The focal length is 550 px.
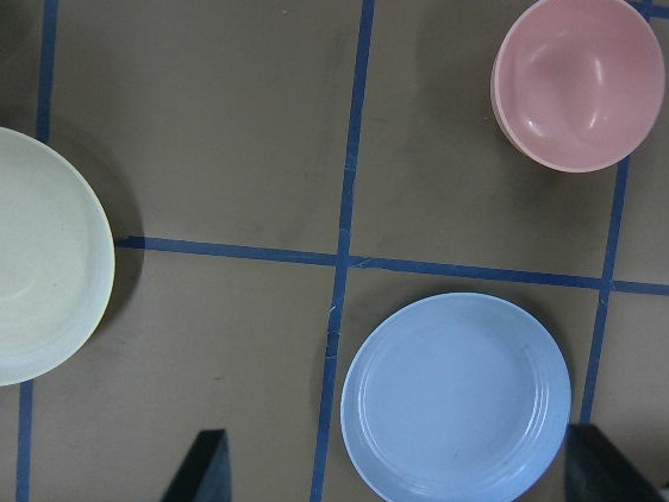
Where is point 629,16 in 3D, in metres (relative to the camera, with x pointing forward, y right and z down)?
(0.407, 0.223, -0.178)

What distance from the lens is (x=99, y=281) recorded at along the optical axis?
1.436 feet

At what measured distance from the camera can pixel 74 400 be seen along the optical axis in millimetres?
469

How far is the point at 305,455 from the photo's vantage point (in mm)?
490

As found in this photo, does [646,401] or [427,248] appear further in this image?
[646,401]

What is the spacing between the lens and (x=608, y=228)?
1.586ft

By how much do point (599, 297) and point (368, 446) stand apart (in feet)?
0.802

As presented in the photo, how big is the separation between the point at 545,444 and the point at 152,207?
0.395 meters

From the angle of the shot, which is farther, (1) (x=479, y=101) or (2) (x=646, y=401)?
(2) (x=646, y=401)

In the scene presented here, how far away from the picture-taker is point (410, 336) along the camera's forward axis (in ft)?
1.564

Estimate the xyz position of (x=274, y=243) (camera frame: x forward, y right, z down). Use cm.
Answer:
(46.5, -5.0, -0.7)

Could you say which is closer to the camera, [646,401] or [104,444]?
[104,444]

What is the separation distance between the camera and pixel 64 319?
0.449 metres

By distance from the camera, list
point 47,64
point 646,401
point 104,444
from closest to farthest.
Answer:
point 47,64 → point 104,444 → point 646,401

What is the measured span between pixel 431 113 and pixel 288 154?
0.124 metres

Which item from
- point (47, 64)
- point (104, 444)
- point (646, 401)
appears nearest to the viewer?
point (47, 64)

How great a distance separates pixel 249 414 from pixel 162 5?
0.343 metres

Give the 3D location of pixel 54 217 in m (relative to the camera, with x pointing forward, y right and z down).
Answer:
(0.442, -0.220, -0.027)

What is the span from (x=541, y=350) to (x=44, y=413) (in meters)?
0.424

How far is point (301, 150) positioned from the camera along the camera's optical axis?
1.499 feet

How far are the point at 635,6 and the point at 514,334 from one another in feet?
0.987

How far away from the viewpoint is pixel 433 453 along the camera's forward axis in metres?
0.495

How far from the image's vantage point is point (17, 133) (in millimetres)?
412
